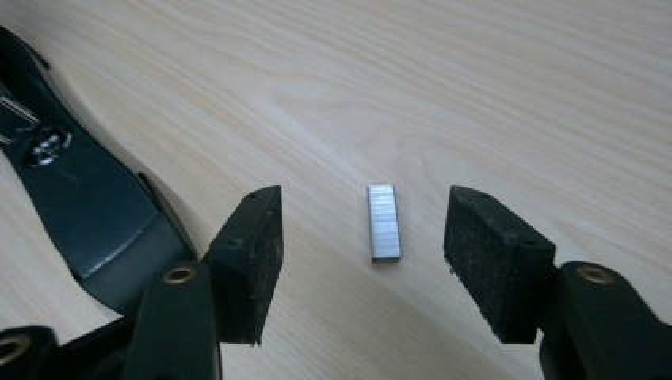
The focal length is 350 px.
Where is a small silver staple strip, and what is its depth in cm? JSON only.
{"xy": [384, 220], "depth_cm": 15.4}
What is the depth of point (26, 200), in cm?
19.1
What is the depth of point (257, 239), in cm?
7.4
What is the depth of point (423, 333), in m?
0.142
